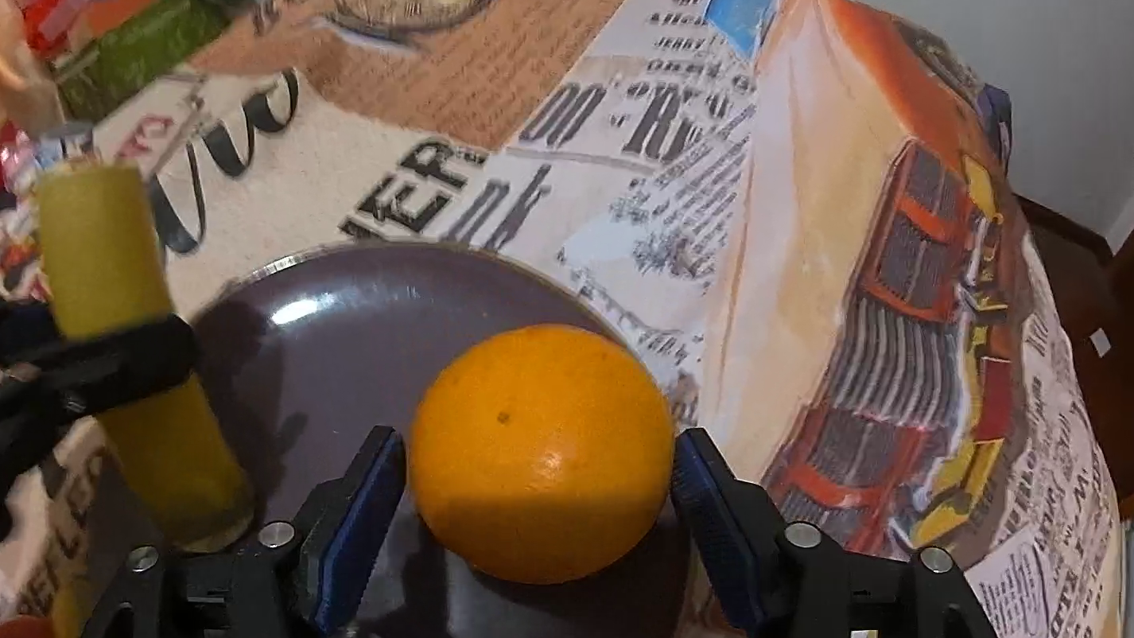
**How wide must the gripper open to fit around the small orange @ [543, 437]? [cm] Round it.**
6 centimeters.

